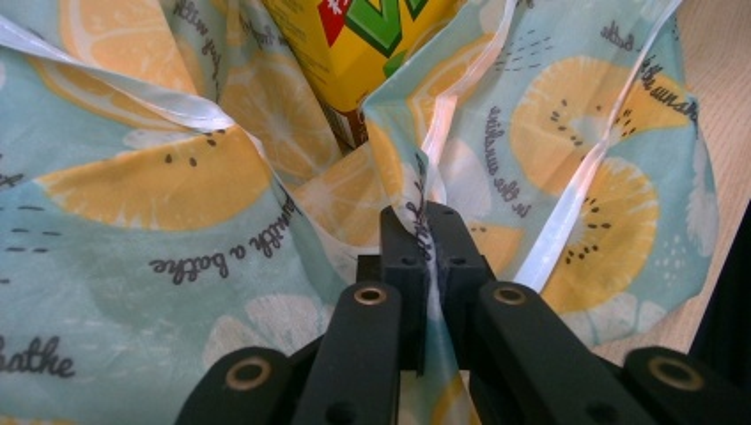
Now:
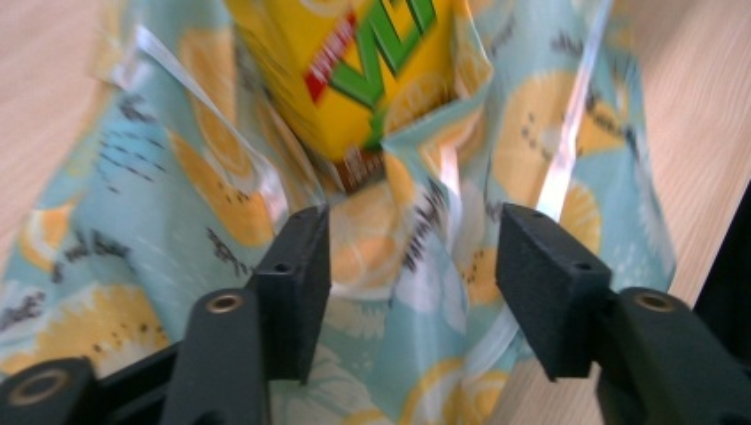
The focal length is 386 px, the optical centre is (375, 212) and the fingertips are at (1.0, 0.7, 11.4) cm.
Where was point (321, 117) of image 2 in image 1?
[334, 59]
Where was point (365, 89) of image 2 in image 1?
[382, 29]
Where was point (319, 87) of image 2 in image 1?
[334, 21]
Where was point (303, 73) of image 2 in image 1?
[318, 4]
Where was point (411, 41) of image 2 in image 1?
out of view
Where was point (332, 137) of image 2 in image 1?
[345, 86]
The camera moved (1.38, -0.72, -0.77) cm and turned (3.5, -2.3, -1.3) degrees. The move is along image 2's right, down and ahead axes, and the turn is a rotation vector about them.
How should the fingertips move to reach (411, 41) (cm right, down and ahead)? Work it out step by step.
In image 1: out of view, so can't triangulate
Depth by eye ≈ 13.7 cm
Right of the camera = (x - centre x) × depth / focal length = (411 - 375) × 13.7 / 386 = 1.3 cm
Down from the camera = (y - centre y) × depth / focal length = (41 - 212) × 13.7 / 386 = -6.1 cm
Offset = (right, down, depth) - fingertips = (1.3, -6.1, 13.7) - (1.0, 0.7, 11.4) = (0.3, -6.8, 2.3) cm
Between the fingers? no
